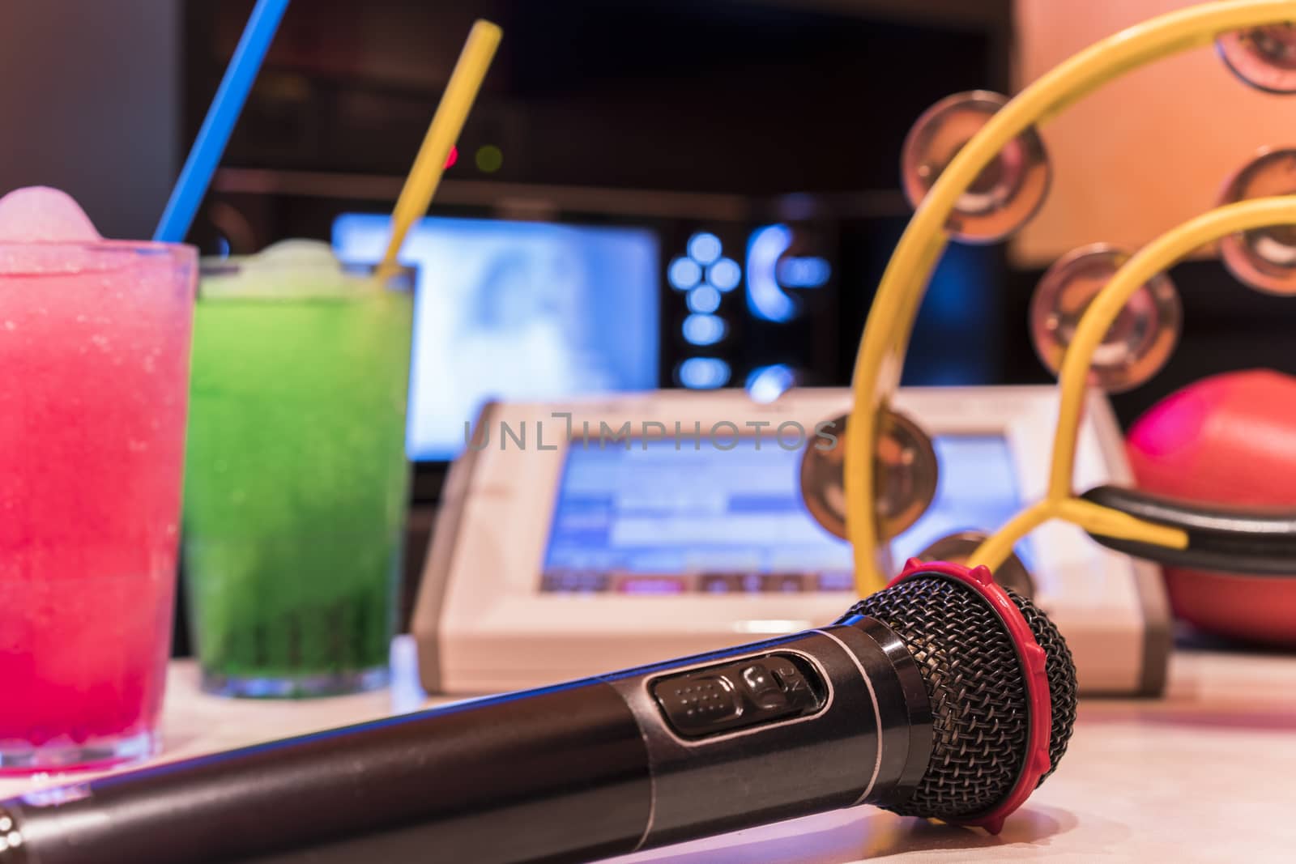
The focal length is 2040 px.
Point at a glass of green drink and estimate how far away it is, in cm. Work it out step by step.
Location: (296, 470)
Edges: (288, 695), (304, 241)
Size in pixels = √((304 - 288)² + (695 - 241)²) = 454 px
Real size ≈ 14.1 cm
Distance = focal length · real size / size in pixels = 2040 · 14.1 / 454 = 63.4 cm
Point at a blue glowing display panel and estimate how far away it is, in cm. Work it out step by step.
Location: (736, 517)
Edges: (550, 537), (1016, 498)
Size in pixels = √((1016 - 550)² + (537 - 498)²) = 468 px
Real size ≈ 16.3 cm
Distance = focal length · real size / size in pixels = 2040 · 16.3 / 468 = 71.1 cm
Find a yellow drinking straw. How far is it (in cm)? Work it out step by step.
Location: (442, 136)
Edges: (380, 276), (489, 22)
Size in pixels = √((489 - 380)² + (276 - 22)²) = 276 px
Real size ≈ 8.4 cm
Distance = focal length · real size / size in pixels = 2040 · 8.4 / 276 = 62.1 cm
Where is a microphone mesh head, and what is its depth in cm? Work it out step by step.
Location: (972, 691)
Edges: (946, 579), (998, 802)
Size in pixels = √((998 - 946)² + (802 - 579)²) = 229 px
Real size ≈ 5.5 cm
Distance = focal length · real size / size in pixels = 2040 · 5.5 / 229 = 49.0 cm
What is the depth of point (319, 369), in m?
0.63
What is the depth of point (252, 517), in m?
0.63
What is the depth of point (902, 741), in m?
0.48
